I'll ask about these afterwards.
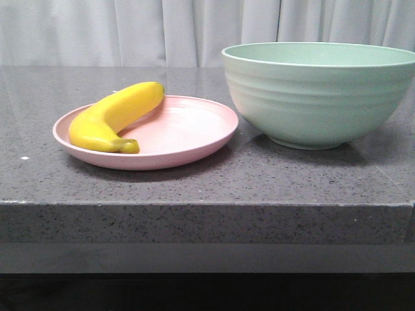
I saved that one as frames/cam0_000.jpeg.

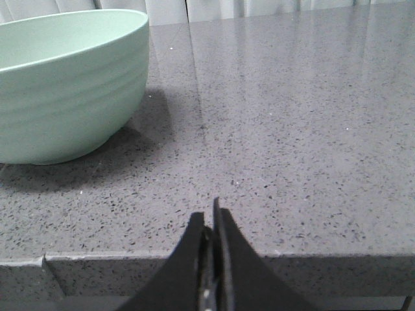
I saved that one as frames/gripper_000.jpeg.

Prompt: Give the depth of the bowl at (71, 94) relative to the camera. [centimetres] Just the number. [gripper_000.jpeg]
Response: 20.4

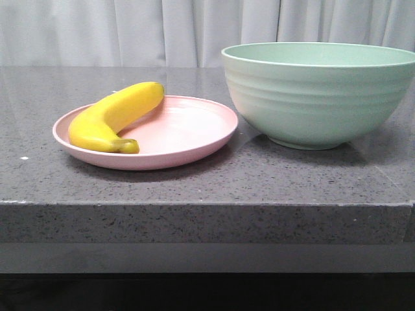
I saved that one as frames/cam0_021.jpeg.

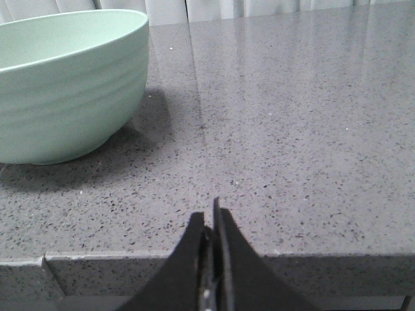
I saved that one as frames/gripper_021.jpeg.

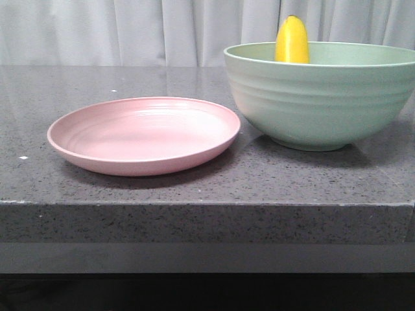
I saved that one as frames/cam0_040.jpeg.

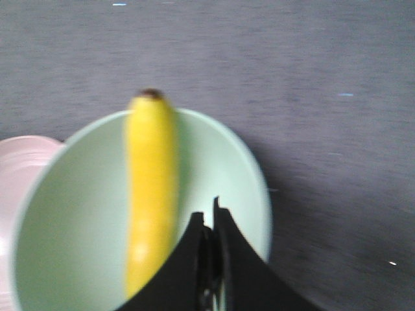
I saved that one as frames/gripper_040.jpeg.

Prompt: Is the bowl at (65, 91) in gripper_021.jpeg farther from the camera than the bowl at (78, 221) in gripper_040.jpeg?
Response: no

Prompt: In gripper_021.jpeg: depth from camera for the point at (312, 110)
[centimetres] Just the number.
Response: 31.1

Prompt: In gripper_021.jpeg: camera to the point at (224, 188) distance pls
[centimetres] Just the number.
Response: 22.6

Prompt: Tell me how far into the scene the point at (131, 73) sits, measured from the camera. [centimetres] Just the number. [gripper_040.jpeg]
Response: 41.6

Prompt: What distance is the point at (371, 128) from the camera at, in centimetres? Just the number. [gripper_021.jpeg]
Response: 27.2

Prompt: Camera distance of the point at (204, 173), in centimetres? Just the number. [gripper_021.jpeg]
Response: 24.3

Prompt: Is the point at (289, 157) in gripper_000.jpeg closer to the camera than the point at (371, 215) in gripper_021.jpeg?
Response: no

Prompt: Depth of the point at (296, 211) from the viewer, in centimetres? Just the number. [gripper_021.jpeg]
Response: 20.1

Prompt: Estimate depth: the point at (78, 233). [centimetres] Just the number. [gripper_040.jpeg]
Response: 30.1

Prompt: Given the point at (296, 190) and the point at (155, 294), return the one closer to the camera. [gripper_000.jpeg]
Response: point at (155, 294)

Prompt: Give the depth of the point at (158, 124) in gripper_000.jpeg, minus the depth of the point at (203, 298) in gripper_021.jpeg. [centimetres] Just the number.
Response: 25.1

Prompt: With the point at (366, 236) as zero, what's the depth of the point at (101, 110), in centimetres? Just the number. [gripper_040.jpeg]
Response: 11.1

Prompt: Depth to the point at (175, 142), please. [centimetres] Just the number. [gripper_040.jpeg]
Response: 26.0

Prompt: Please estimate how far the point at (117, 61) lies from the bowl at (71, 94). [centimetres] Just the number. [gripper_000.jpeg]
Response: 3.9

